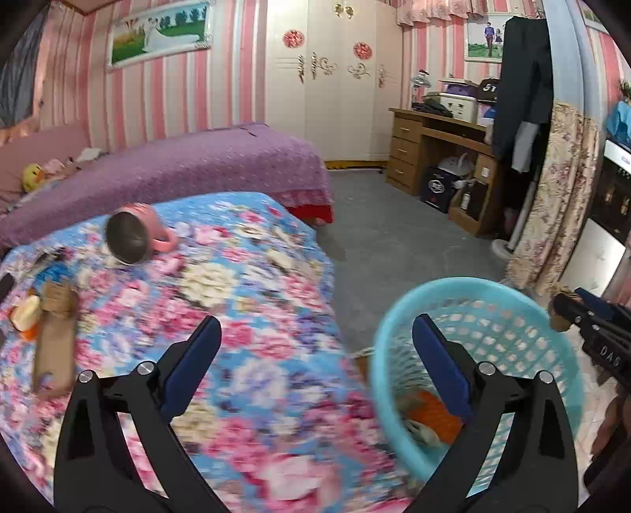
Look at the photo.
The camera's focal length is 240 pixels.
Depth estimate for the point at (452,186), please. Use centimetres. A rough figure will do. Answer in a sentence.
Along the camera's viewing axis, the point at (452,186) is 159 centimetres out.
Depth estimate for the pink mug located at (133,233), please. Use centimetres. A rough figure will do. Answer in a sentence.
Along the camera's viewing axis, the pink mug located at (133,233) is 28 centimetres out.
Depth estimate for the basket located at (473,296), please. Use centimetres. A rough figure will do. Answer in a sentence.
Along the camera's viewing axis, the basket located at (473,296) is 25 centimetres out.
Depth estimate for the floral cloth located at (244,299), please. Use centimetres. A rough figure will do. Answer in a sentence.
Along the camera's viewing axis, the floral cloth located at (244,299) is 22 centimetres out.
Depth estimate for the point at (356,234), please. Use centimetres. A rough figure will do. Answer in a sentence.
Along the camera's viewing axis, the point at (356,234) is 137 centimetres out.
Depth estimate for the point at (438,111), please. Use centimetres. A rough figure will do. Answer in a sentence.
Along the camera's viewing axis, the point at (438,111) is 155 centimetres out.
